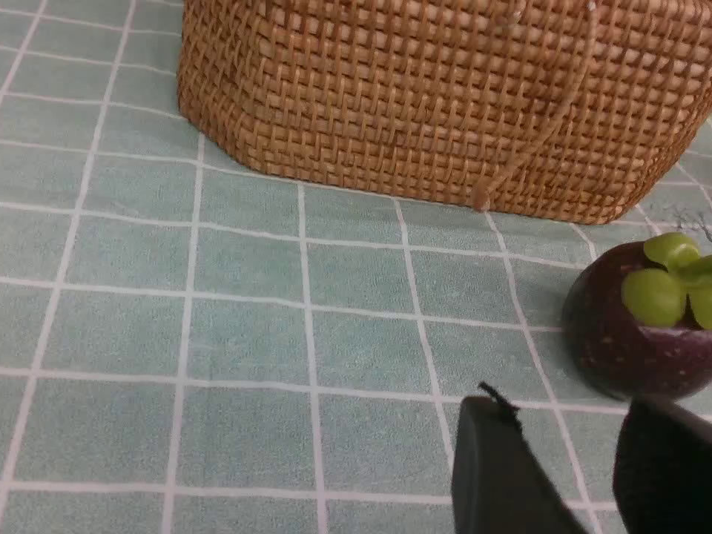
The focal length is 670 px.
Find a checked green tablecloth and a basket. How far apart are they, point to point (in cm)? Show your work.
Checked green tablecloth: pixel (122, 334), depth ≈ 24.6 cm
Basket: pixel (419, 112), depth ≈ 29.5 cm
Gap across the image ≈ 15.0 cm
Depth gap = 29.5 - 24.6 = 4.9 cm
Total distance = sqrt(gap across the image^2 + depth gap^2) = sqrt(15.0^2 + 4.9^2) = 15.8 cm
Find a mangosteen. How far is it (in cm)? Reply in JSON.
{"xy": [642, 348], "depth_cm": 24.8}
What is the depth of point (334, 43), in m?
0.275
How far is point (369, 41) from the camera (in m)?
0.273
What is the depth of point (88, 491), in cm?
20.2
